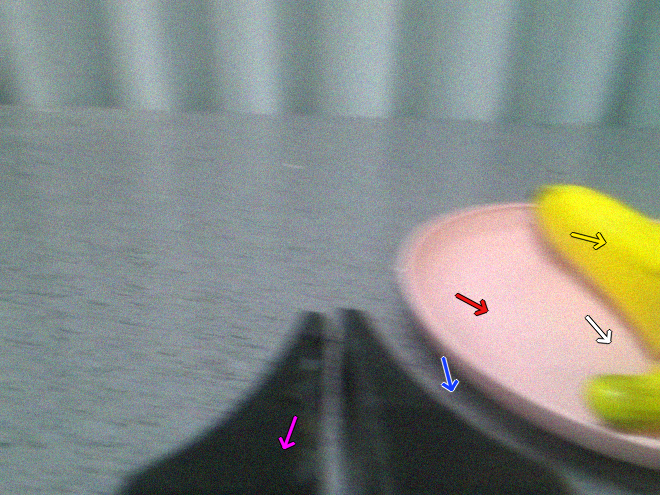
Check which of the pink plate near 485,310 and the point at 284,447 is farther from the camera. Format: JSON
{"answer": "pink plate near 485,310"}
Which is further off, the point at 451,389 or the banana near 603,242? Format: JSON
{"answer": "banana near 603,242"}
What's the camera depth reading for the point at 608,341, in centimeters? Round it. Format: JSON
{"answer_cm": 25}
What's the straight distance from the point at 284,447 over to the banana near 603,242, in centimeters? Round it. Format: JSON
{"answer_cm": 25}
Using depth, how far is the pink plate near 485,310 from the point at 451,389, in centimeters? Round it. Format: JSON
{"answer_cm": 6}
